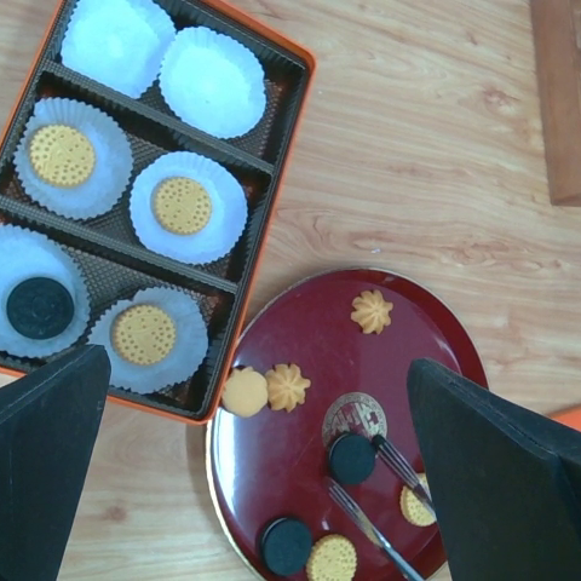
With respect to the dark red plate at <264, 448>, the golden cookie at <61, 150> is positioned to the left in the frame.
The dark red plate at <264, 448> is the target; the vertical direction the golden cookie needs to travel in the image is down.
